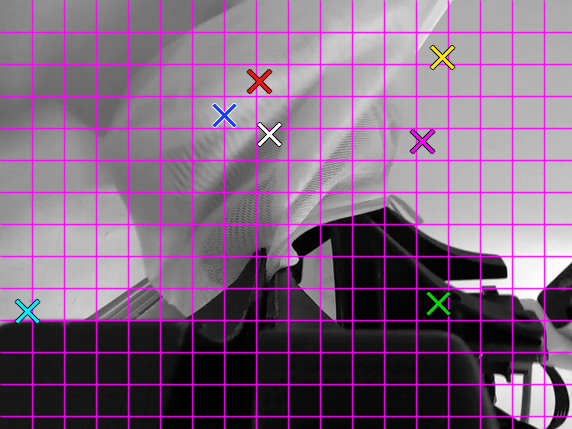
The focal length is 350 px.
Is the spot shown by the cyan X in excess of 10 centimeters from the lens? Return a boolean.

true

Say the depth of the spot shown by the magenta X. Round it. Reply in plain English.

The spot shown by the magenta X lies at roughly 71 centimeters from the camera.

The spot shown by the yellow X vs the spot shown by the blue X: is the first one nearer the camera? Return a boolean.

false

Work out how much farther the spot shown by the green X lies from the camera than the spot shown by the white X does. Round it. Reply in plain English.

Relative to the spot shown by the white X, the spot shown by the green X is further back by 3 centimeters.

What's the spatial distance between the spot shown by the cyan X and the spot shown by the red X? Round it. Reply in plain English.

The distance separating the spot shown by the cyan X and the spot shown by the red X is roughly 20 centimeters.

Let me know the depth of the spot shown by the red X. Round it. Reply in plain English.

In camera coordinates, the spot shown by the red X has a depth of 14 centimeters.

